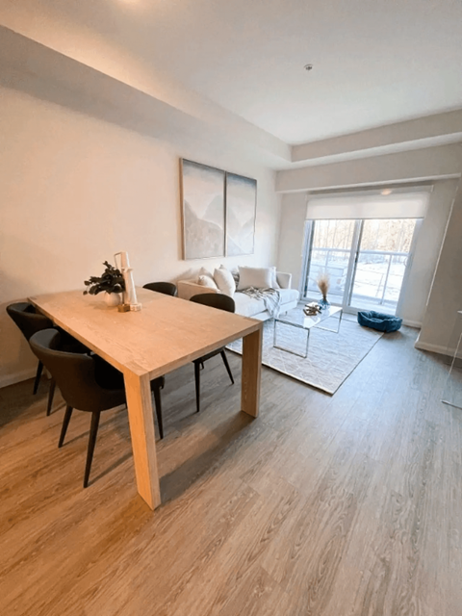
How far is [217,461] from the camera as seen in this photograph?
1561 mm

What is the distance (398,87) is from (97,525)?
3.97 m

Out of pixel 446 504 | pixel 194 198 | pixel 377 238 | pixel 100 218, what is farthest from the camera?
pixel 377 238

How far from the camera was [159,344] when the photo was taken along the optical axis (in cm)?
135

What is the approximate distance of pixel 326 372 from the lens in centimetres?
256

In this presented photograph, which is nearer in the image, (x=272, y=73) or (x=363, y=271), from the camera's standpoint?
(x=272, y=73)

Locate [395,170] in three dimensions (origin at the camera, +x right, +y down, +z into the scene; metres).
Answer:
(2.29, -1.92, 3.52)

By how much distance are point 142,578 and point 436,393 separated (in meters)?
2.58

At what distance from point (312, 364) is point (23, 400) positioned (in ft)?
8.75

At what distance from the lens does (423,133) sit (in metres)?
2.90

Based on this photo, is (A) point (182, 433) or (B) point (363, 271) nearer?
(A) point (182, 433)

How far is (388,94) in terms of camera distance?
248 centimetres

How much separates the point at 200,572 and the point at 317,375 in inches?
70.9

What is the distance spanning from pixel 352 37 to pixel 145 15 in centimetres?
144

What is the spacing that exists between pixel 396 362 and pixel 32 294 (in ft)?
12.4

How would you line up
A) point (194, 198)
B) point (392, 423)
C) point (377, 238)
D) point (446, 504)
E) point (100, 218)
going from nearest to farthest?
1. point (446, 504)
2. point (392, 423)
3. point (100, 218)
4. point (194, 198)
5. point (377, 238)

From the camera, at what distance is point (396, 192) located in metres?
3.79

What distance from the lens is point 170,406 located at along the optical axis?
2.04m

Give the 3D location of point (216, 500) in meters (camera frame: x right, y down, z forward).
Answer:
(-0.08, 1.02, 1.34)

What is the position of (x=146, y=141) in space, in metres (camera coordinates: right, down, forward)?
(-0.93, -1.84, 2.79)

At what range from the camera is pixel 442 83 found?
2266mm

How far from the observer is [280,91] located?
2.50 metres

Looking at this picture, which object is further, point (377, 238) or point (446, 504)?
point (377, 238)
